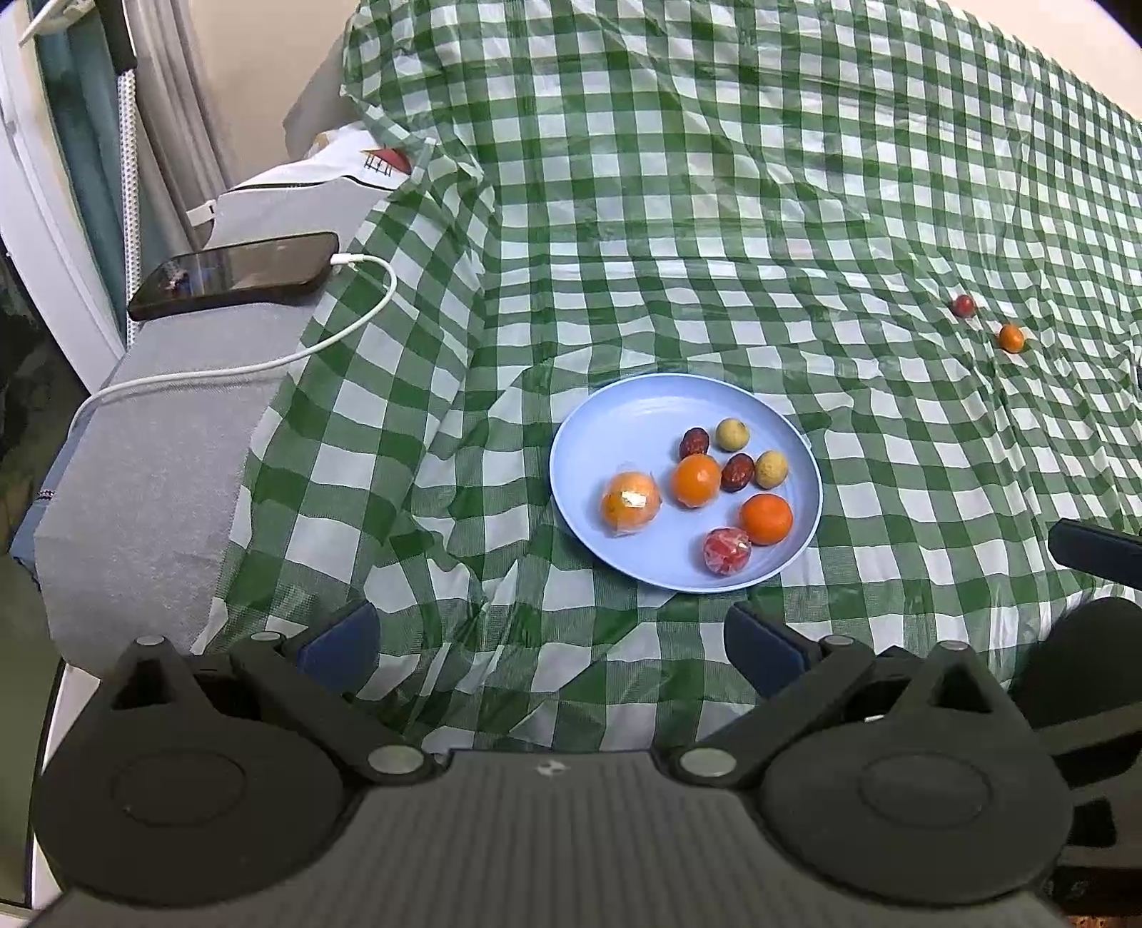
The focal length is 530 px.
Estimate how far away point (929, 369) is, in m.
0.461
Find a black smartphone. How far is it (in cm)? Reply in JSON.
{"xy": [275, 268], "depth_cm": 30.7}
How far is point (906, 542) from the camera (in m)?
0.340
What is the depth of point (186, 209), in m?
0.645
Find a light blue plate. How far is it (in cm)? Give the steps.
Location: (628, 427)
Edges: (552, 444), (818, 521)
Size in pixels = sqrt((818 - 552)**2 + (521 - 444)**2) = 277 px
Real size ~ 19.9 cm
Depth = focal length * real size / size in pixels = 530 * 19.9 / 277 = 38.1 cm
